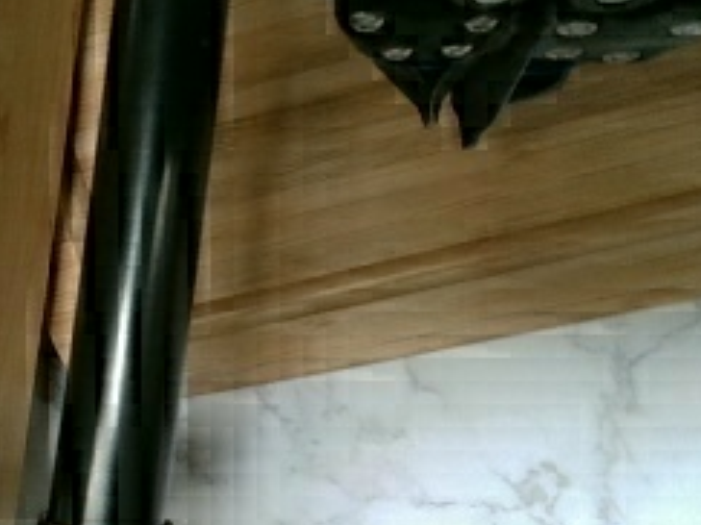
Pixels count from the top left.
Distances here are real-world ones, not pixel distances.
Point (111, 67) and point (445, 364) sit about 12 cm from each other.
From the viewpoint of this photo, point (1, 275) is 21 cm away.
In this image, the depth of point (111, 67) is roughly 17 cm.
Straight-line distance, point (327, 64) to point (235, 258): 6 cm.
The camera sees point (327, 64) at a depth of 23 cm.
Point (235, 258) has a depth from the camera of 24 cm.
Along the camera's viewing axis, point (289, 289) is 23 cm out.
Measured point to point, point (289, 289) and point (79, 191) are 6 cm apart.
